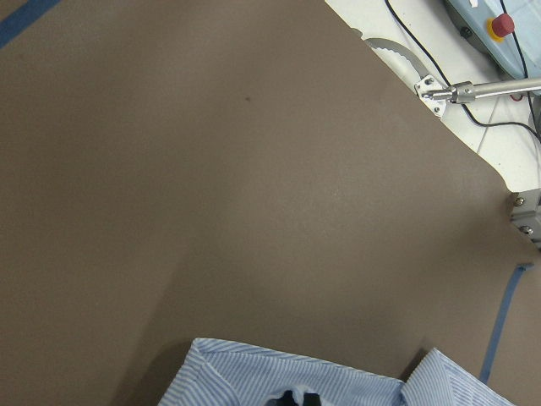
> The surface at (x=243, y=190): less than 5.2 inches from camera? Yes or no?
no
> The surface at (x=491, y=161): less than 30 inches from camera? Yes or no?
yes
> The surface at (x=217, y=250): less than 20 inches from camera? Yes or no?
yes
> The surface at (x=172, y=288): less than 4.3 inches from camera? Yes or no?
no
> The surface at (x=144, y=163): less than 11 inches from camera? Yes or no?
yes
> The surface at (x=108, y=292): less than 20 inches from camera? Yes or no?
yes
